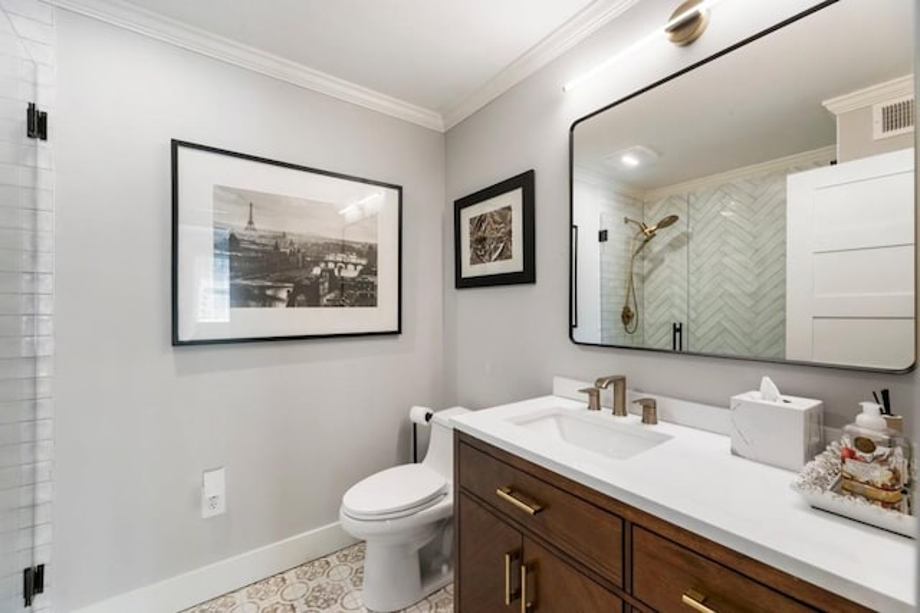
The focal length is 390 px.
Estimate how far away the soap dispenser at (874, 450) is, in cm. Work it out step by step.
Edges: (873, 402), (873, 503)
Actual size ~ 18.3 cm
Size in the image = 503 - 402 = 101 px
Distance from the camera = focal length * actual size / size in the image = 390 * 18.3 / 101 = 70.7 cm
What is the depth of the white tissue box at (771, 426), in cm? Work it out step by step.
Edges: (729, 431), (824, 431)
Actual size ~ 22.1 cm
Size in the image = 824 - 729 = 95 px
Distance from the camera = focal length * actual size / size in the image = 390 * 22.1 / 95 = 90.7 cm
